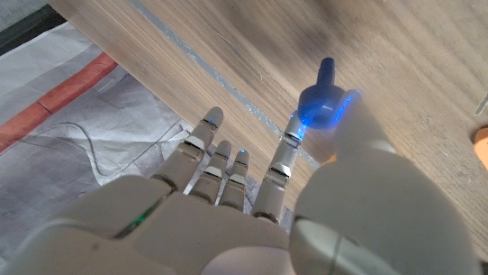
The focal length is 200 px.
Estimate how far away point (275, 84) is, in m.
0.229
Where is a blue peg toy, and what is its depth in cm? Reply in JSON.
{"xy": [323, 96], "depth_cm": 13.0}
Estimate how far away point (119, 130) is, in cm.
45.5
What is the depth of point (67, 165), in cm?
40.8
